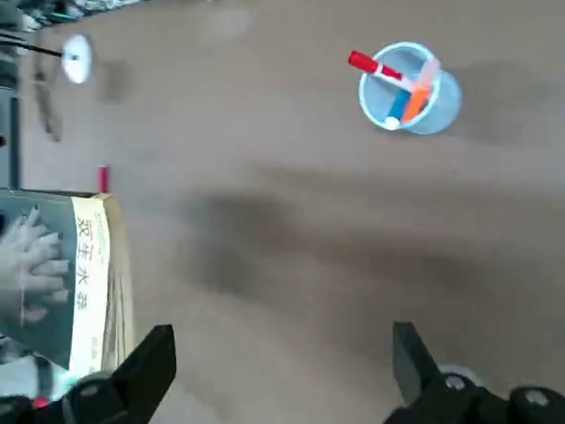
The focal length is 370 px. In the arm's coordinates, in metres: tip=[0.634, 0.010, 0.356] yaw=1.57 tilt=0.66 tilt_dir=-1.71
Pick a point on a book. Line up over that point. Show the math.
Book: at (58, 279)
Going straight down, the gripper lands at: (483, 234)
Offset right in the picture ≈ -0.338 m
Offset up in the picture ≈ -0.038 m
Picture right, in the arm's axes = (cos(yaw), sin(yaw)) = (cos(1.57), sin(1.57)) = (0.001, 1.000)
Picture up, in the arm's axes = (-sin(yaw), cos(yaw)) = (-1.000, 0.001)
Move = offset right * picture right + offset up * picture up = -0.338 * (0.001, 1.000) + (-0.038) * (-1.000, 0.001) = (0.038, -0.338) m
Target = tip + move = (0.634, 0.010) + (0.038, -0.338) = (0.672, -0.328) m
Length of the move = sqrt(0.038^2 + (-0.338)^2) = 0.340 m
Lined up already (within 0.02 m)? 0.340 >= 0.02, so no
